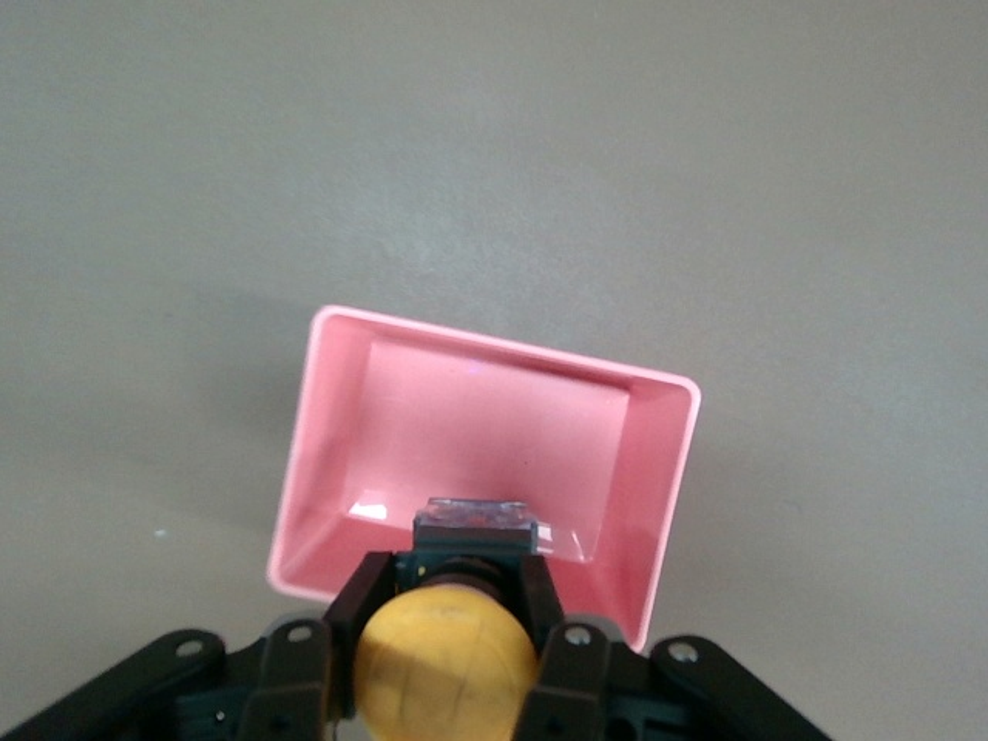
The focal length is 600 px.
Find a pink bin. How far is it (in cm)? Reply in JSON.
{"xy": [417, 409], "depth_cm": 28.7}
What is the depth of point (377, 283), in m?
0.285
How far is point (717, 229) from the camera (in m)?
0.288
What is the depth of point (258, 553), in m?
0.293
